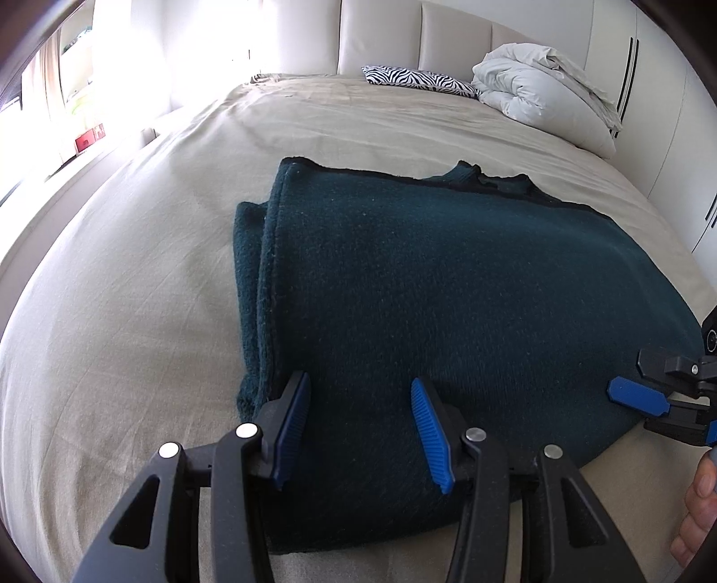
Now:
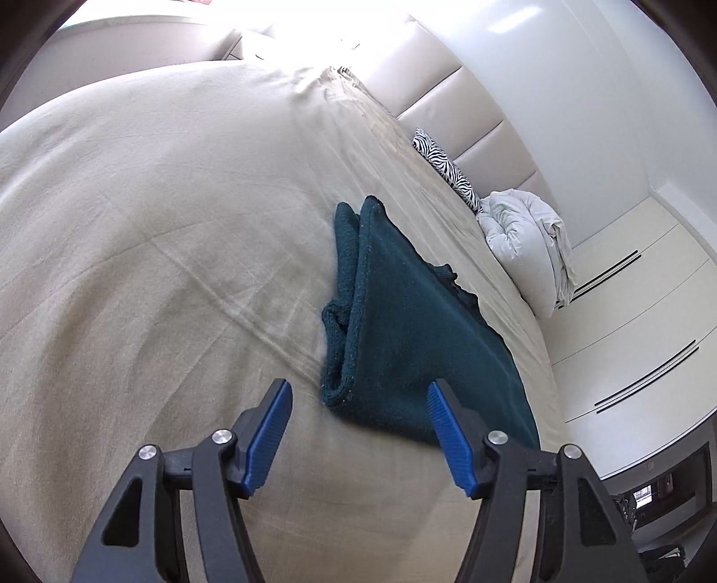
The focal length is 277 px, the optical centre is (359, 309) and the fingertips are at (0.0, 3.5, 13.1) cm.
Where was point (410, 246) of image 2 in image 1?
[381, 178]
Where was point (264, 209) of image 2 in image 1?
[135, 307]
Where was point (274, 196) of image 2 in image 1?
[148, 277]
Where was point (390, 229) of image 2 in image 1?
[329, 181]
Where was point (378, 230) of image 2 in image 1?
[301, 199]
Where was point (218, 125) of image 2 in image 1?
[91, 252]
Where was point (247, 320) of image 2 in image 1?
[135, 473]
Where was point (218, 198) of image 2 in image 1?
[88, 340]
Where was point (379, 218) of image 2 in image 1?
[303, 178]
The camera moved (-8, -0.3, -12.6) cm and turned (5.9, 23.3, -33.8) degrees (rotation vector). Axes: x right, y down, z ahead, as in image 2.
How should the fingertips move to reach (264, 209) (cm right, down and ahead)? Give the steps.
In image 1: (135, 307)
Lens distortion: too large to triangulate
Depth by eye ≈ 19.5 cm
Right of the camera ≈ -7.4 cm
Down from the camera ≈ -7.8 cm
From the fingertips = (right, down, depth) - fingertips = (-7.4, -7.8, 19.5) - (0.0, 3.5, 13.1) = (-7.4, -11.3, 6.4) cm
Would closing now pinch that exact spot? no
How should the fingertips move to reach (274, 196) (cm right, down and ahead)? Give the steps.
In image 1: (148, 277)
Lens distortion: too large to triangulate
Depth by eye ≈ 21.2 cm
Right of the camera ≈ -7.2 cm
Down from the camera ≈ -9.6 cm
From the fingertips = (right, down, depth) - fingertips = (-7.2, -9.6, 21.2) - (0.0, 3.5, 13.1) = (-7.2, -13.1, 8.1) cm
Would closing now pinch that exact spot? no
